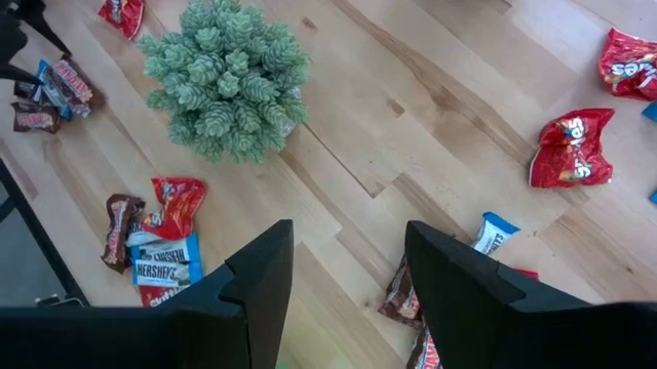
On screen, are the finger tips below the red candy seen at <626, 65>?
yes
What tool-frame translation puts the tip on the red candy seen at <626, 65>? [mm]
right 246, up 50, forward 205
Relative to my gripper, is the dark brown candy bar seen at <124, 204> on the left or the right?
left
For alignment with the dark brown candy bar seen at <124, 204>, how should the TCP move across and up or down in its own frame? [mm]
left 257, down 112
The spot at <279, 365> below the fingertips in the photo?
yes
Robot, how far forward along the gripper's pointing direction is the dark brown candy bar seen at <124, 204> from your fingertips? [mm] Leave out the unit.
272
